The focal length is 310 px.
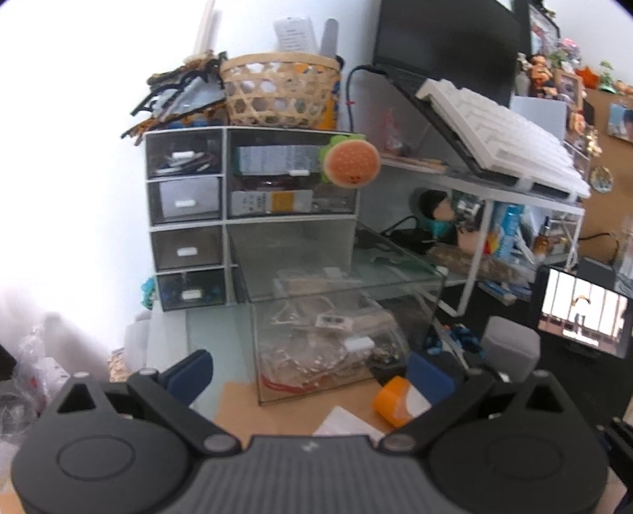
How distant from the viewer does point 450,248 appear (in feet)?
1.507

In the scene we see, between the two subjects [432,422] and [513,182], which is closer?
[432,422]

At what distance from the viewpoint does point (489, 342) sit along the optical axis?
0.219 meters

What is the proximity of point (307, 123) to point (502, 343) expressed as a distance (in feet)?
0.865

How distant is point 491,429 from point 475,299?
1.159ft

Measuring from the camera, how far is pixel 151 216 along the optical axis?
25.6 cm

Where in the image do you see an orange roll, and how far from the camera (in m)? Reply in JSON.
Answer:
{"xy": [391, 404], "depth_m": 0.176}

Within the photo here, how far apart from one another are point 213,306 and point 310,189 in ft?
0.535

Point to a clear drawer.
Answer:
[345,319]

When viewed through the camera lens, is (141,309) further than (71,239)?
Yes

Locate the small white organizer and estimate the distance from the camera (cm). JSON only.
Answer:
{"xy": [189, 212], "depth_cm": 27.1}

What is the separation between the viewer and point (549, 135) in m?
0.390

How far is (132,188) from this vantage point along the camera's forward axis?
1.204ft

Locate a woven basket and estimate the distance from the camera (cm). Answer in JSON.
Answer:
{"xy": [280, 93], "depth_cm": 24.1}

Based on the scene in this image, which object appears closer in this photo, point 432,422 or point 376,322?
point 432,422

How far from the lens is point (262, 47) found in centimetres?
36.1

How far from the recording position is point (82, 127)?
30.5 centimetres

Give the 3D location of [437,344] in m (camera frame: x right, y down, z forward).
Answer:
(0.097, 0.069, 0.225)

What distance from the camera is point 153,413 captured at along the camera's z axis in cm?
6.5

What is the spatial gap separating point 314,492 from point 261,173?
11.12 inches

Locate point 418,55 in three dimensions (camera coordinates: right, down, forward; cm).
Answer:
(15.8, -31.7, 37.9)
